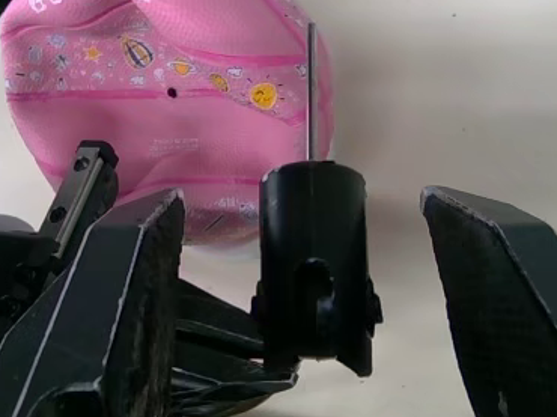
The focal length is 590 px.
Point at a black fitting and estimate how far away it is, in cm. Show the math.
Location: (312, 258)
Edge pixels: (312, 357), (327, 161)
Apparent size = √((327 − 312)² + (357 − 161)²) = 197 px
Actual size ≈ 3.3 cm
Distance from the camera = focal length × actual size ÷ apparent size = 590 × 3.3 ÷ 197 = 9.9 cm
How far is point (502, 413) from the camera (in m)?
0.07
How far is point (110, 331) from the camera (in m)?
0.06
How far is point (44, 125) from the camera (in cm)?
30.4
